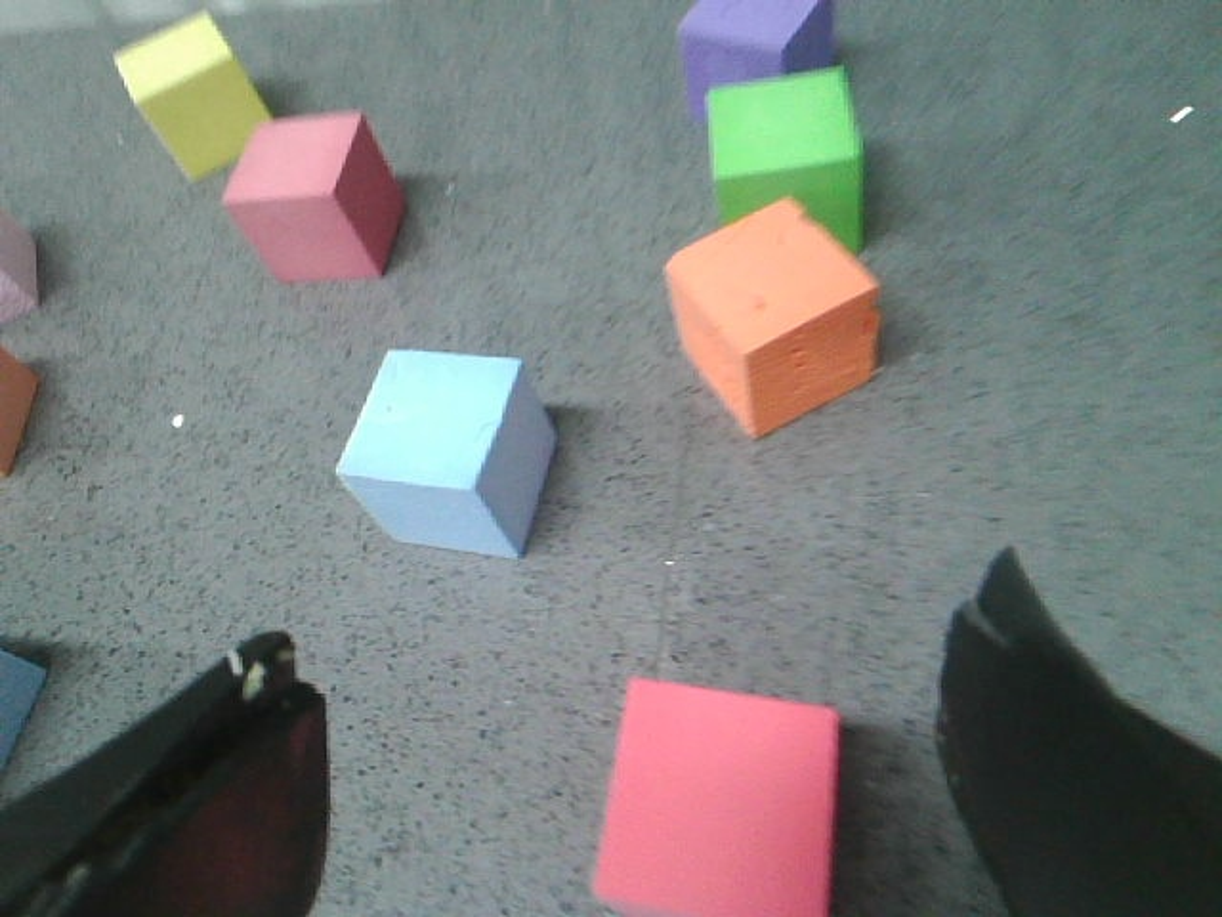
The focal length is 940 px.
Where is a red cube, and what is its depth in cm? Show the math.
Pixel: (720, 799)
Edges: (607, 793), (834, 822)
Size in the image = √((834 − 607)² + (822 − 793)²) = 229 px
Physical size ≈ 6.3 cm
Distance from the camera = focal length × physical size / size in the image = 940 × 6.3 / 229 = 25.9 cm
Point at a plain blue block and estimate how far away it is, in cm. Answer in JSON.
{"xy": [449, 453], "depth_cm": 35.3}
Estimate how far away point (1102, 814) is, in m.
0.08
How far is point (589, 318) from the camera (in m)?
0.45
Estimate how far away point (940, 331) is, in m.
0.41
